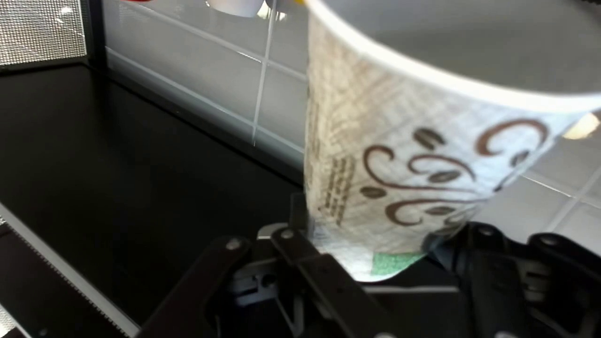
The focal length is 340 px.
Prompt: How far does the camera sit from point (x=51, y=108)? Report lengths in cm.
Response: ~48.0 centimeters.

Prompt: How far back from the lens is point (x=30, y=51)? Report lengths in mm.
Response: ~570 millimeters.

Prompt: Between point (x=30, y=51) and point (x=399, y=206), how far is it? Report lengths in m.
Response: ~0.702 meters.

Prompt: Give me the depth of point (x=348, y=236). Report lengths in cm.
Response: ~12.3 centimeters.

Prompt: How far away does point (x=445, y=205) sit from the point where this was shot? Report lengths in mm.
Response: ~96 millimeters.

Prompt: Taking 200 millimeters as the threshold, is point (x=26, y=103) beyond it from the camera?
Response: Yep.

